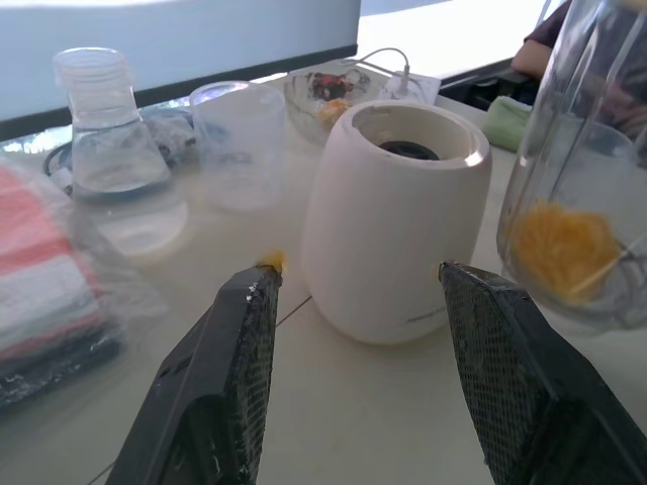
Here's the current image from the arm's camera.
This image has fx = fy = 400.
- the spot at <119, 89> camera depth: 12.7 in.
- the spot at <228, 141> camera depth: 15.4 in.
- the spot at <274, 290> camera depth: 3.7 in.
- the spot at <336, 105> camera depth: 23.9 in.
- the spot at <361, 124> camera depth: 11.8 in.
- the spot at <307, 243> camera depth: 12.3 in.
